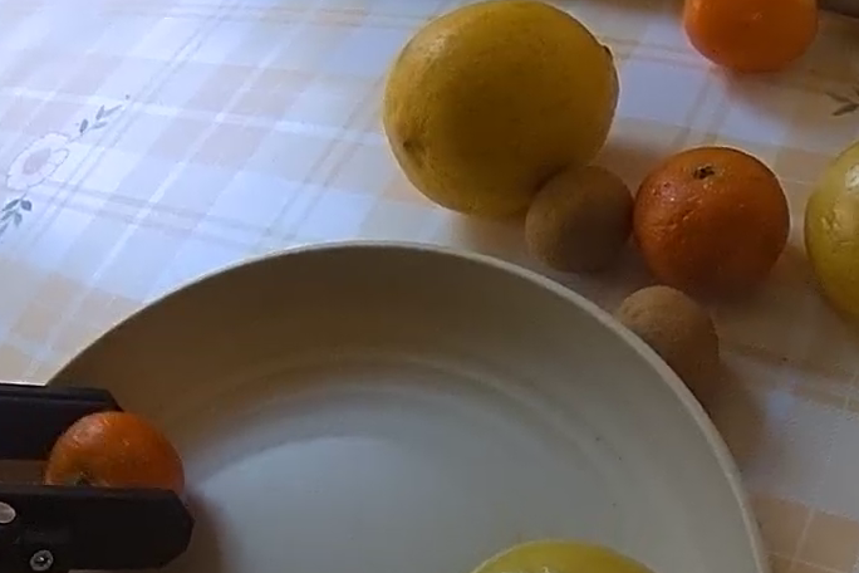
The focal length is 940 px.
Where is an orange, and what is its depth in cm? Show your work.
Pixel: (707, 205)
Endpoints: (634, 219), (789, 219)
Apparent size = 789 - 634 = 155 px
Actual size ≈ 3.6 cm
Distance = focal length · actual size / apparent size = 940 · 3.6 / 155 = 21.8 cm
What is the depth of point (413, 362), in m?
0.223
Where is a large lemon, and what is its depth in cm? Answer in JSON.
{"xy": [497, 92], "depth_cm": 21.6}
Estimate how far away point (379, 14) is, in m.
0.321
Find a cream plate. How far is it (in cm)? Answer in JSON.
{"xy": [379, 415], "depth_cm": 22.0}
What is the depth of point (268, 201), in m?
0.276
